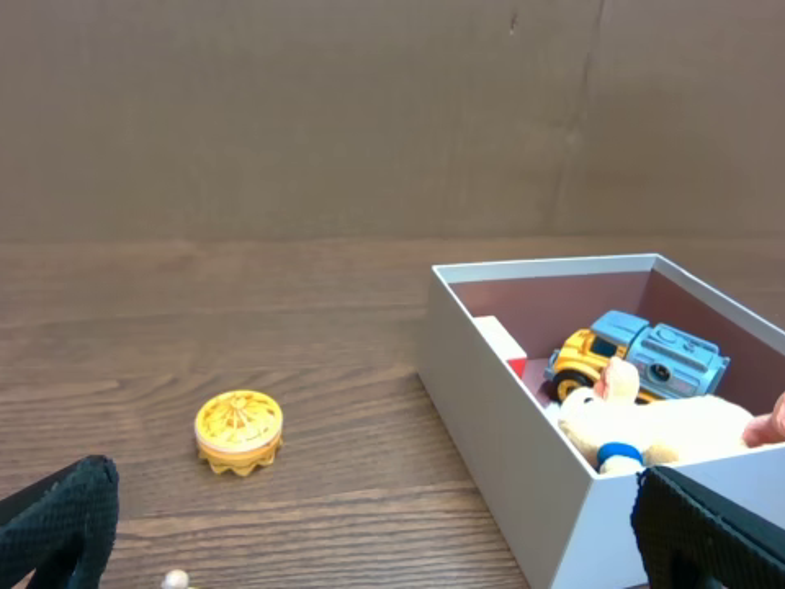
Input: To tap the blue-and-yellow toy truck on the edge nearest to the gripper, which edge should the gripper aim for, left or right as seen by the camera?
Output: Left
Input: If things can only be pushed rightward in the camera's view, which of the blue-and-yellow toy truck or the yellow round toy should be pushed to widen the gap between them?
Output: The blue-and-yellow toy truck
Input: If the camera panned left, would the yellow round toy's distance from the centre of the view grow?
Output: No
